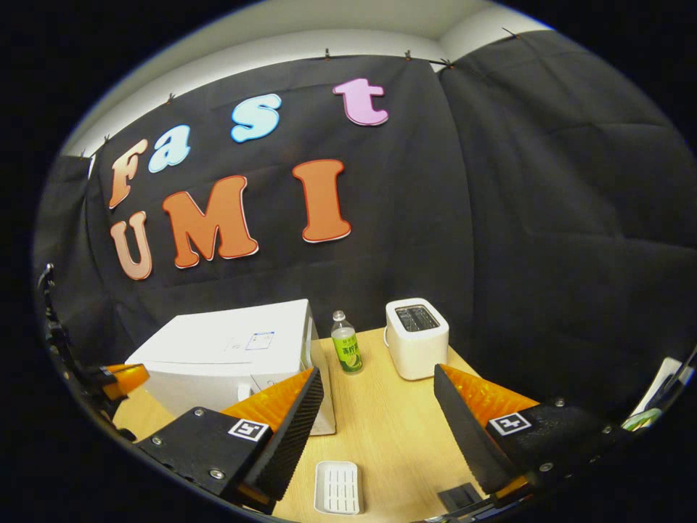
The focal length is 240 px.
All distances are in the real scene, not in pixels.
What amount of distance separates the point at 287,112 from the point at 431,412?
1.087 m

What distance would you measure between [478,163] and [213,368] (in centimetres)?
107.0

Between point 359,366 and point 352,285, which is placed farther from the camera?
point 352,285

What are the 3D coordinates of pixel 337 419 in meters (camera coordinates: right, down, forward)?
(-0.034, 0.375, 0.380)

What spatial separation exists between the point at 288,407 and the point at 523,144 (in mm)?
915

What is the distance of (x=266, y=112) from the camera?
646 millimetres

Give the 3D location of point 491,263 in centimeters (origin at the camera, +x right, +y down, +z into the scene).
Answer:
(55.5, 0.5, 78.0)

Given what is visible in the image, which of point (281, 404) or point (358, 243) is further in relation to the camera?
point (358, 243)

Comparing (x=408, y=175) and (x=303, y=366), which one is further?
(x=408, y=175)

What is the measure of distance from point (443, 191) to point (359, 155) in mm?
359

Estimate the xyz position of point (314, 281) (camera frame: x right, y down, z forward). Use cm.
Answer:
(-12.3, 8.0, 81.0)

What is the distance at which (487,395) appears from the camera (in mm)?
83

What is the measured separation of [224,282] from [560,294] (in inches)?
45.04

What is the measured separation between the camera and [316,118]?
0.686 m

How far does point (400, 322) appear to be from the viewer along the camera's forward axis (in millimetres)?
526

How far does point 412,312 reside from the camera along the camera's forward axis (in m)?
0.570

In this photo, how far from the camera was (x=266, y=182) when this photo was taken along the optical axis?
0.709m

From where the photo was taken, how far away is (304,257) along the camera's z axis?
78.9cm

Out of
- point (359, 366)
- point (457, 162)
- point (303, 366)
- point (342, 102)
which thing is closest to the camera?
point (303, 366)

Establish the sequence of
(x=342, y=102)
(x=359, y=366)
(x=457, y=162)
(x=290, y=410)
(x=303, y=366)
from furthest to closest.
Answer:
(x=457, y=162) > (x=342, y=102) > (x=359, y=366) > (x=303, y=366) > (x=290, y=410)

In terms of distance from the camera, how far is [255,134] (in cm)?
66.1

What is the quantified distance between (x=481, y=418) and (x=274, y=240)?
77.6 centimetres

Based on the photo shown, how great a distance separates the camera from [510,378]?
0.675m
